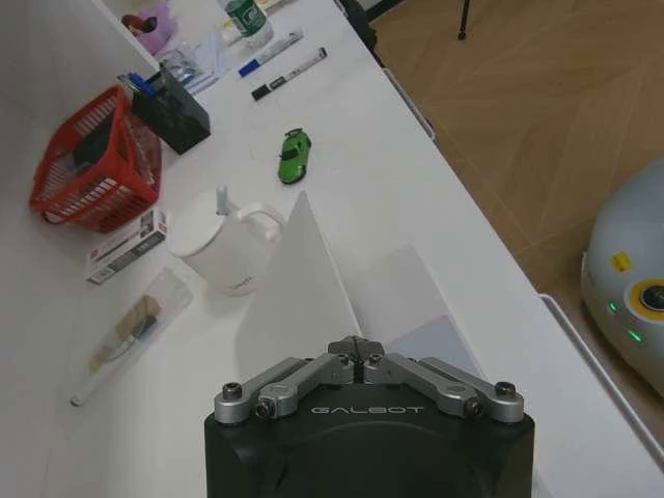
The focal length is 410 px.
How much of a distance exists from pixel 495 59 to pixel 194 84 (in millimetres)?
1288

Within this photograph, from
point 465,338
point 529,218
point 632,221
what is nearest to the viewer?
point 465,338

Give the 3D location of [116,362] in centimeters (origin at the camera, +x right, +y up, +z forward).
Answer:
(-26.8, -13.3, 50.2)

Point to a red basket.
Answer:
(93, 160)

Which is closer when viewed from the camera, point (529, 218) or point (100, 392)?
point (100, 392)

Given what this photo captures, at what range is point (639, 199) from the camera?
752 mm

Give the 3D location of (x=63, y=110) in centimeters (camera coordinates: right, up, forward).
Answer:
(-49.9, 26.8, 74.9)

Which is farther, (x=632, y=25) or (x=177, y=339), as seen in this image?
(x=632, y=25)

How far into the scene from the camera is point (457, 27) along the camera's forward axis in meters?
1.832

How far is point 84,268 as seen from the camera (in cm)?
68.6

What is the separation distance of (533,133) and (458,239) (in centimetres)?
115.5

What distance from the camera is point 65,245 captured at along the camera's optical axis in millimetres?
680

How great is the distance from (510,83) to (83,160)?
4.679ft

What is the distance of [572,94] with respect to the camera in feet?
4.442

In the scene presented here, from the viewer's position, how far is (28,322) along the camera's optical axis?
22.06 inches

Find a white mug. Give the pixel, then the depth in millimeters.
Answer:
[224, 249], 424 millimeters

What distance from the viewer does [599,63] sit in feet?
4.532

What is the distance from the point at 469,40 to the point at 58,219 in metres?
1.716

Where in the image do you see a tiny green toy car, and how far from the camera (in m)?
(295, 157), 0.532 m

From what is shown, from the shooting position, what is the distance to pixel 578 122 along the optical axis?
50.47 inches
